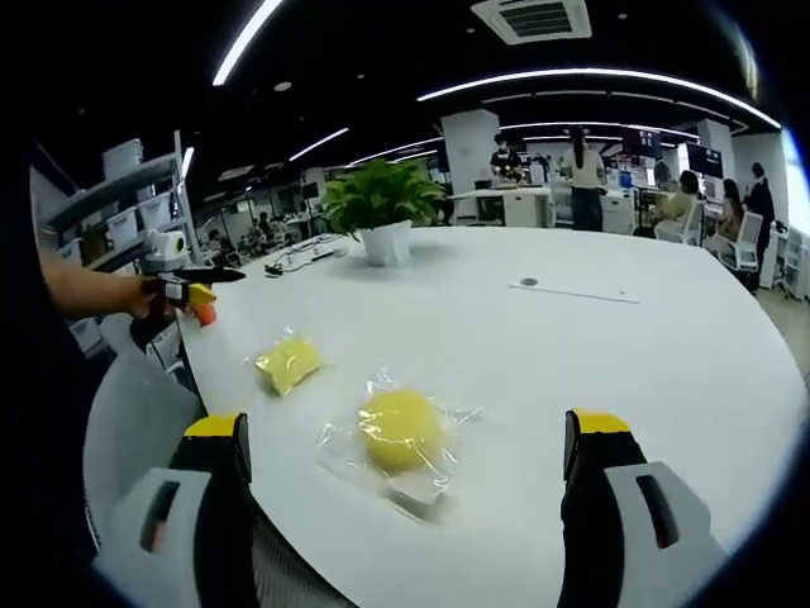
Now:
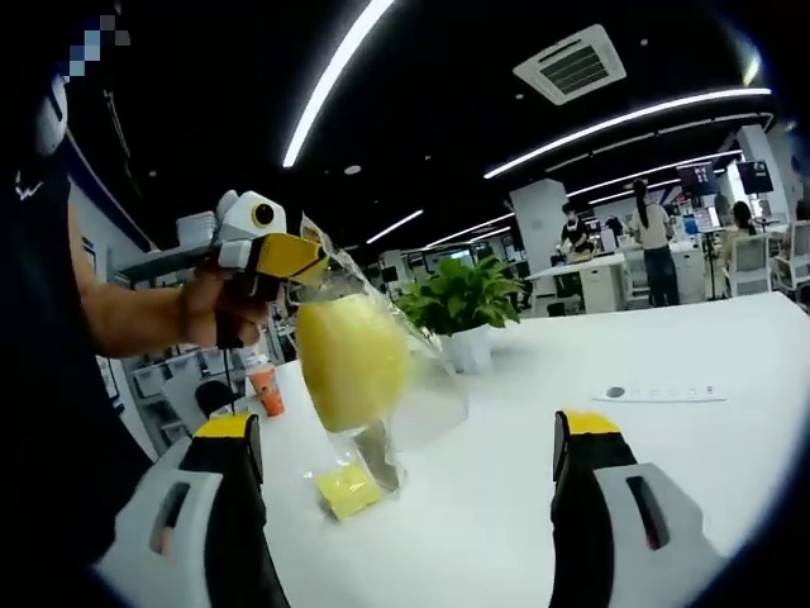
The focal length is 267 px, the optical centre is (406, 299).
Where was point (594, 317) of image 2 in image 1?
[515, 229]
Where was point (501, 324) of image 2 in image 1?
[421, 221]
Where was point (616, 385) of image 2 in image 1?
[530, 277]
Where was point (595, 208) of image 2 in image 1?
[528, 144]
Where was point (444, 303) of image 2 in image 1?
[367, 198]
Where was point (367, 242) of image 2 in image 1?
[289, 159]
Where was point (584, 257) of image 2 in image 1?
[509, 185]
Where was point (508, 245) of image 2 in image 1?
[433, 167]
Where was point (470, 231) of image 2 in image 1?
[395, 151]
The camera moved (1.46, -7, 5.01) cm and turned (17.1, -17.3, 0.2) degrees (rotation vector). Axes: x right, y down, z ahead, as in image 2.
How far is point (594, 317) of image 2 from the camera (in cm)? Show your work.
In image 1: (515, 229)
Lens distortion: too large to triangulate
Depth ≈ 82.8 cm
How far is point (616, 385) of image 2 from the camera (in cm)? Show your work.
In image 1: (530, 277)
Lens distortion: too large to triangulate
Depth ≈ 38.7 cm
